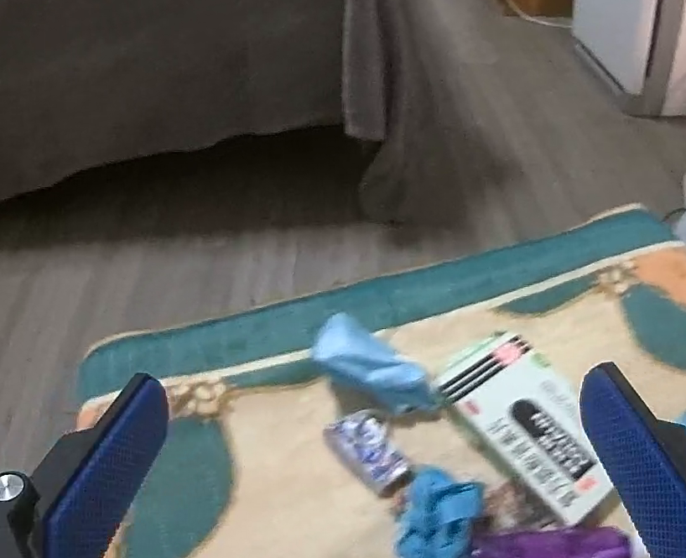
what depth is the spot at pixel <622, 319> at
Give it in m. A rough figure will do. 0.34 m
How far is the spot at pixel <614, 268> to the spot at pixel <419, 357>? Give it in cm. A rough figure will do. 17 cm
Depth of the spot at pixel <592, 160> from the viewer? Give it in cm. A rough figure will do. 85 cm
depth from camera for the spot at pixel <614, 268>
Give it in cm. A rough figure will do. 37 cm
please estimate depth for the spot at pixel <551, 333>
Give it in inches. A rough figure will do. 14 in
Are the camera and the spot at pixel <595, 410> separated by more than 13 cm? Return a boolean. False
